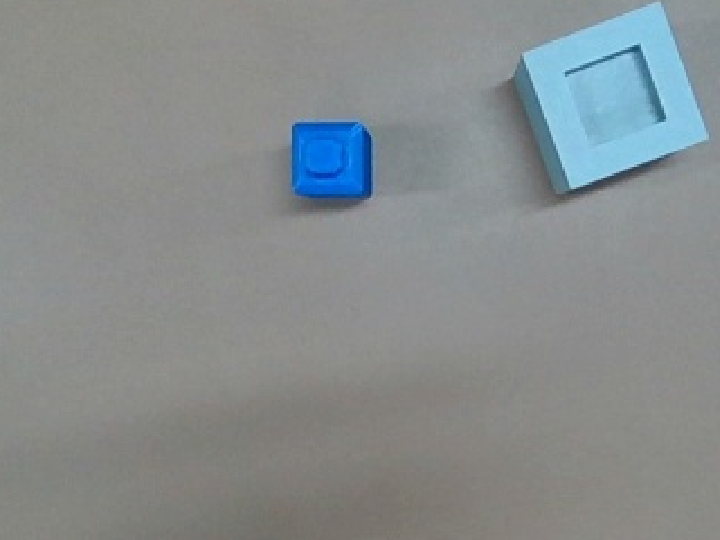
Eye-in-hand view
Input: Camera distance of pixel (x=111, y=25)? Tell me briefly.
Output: Pixel (x=111, y=25) is at a depth of 64.3 centimeters.
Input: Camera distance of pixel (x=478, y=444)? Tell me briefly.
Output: Pixel (x=478, y=444) is at a depth of 62.3 centimeters.
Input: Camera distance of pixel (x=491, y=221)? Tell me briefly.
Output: Pixel (x=491, y=221) is at a depth of 61.9 centimeters.
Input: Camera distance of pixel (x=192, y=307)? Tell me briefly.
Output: Pixel (x=192, y=307) is at a depth of 64.3 centimeters.
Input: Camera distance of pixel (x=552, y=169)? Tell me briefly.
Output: Pixel (x=552, y=169) is at a depth of 58.2 centimeters.
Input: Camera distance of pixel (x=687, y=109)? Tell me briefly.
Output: Pixel (x=687, y=109) is at a depth of 52.7 centimeters.
